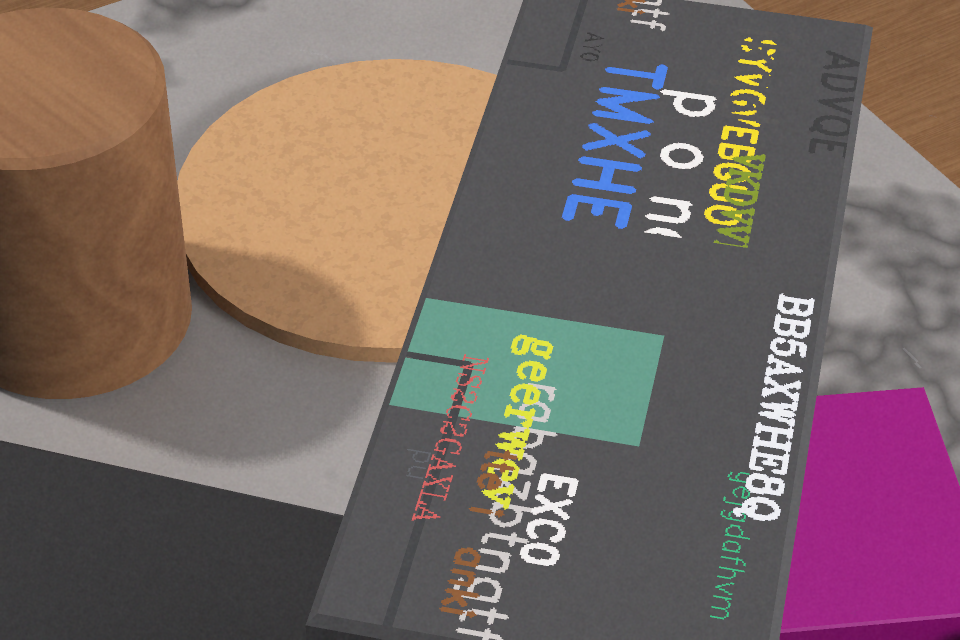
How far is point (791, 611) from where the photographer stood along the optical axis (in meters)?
0.352

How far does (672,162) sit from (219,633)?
17.5cm

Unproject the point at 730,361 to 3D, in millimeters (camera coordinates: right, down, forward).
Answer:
(23, 4, 200)

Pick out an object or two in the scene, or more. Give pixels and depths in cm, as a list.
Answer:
- coaster (331, 200): 45.9 cm

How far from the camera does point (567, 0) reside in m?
0.240

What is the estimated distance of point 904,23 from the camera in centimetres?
156.6

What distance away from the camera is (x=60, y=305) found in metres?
0.404

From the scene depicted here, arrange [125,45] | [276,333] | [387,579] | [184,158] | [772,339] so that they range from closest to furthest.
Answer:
[387,579], [772,339], [125,45], [276,333], [184,158]

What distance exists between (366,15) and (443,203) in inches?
2.89

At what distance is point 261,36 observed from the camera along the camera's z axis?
19.91 inches

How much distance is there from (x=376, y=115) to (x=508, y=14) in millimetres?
52

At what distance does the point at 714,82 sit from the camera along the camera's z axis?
230 mm

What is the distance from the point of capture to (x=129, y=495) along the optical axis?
39.0 centimetres

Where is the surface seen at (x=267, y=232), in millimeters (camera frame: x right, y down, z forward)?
(-44, -18, 452)

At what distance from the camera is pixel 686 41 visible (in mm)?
235

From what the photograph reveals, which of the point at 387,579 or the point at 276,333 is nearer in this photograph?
the point at 387,579
